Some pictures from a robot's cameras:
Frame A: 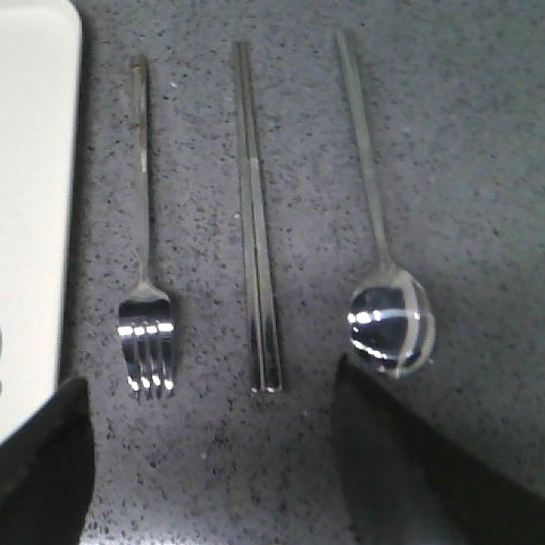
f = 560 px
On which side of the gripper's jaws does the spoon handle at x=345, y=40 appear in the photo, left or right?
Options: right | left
right
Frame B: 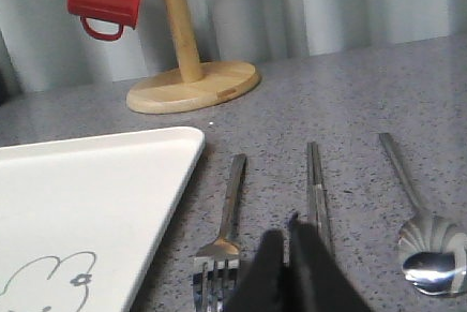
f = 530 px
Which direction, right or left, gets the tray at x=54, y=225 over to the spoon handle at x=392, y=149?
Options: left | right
right
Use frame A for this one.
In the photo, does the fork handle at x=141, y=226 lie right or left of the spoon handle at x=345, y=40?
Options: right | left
left
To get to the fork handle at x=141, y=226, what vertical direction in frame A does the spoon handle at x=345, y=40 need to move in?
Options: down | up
down
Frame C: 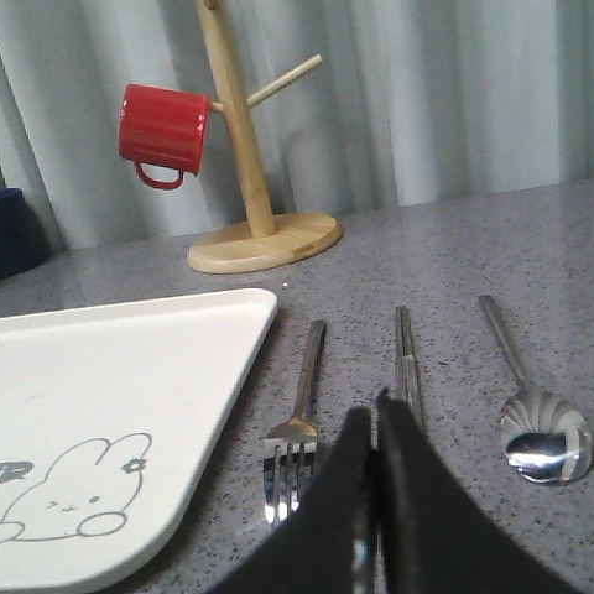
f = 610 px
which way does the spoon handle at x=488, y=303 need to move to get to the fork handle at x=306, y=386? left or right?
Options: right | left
left
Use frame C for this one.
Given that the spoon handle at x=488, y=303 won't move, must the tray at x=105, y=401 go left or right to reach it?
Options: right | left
right
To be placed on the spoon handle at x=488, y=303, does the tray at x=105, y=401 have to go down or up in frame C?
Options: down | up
up
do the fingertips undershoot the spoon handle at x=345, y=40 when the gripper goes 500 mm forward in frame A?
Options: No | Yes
No
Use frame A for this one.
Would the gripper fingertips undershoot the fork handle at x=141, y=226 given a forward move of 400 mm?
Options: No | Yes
No
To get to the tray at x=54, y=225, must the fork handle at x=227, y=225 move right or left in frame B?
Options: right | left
left
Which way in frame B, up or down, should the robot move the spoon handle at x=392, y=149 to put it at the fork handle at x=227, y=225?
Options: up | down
down
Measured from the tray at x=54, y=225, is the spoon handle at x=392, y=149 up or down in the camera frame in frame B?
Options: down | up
up
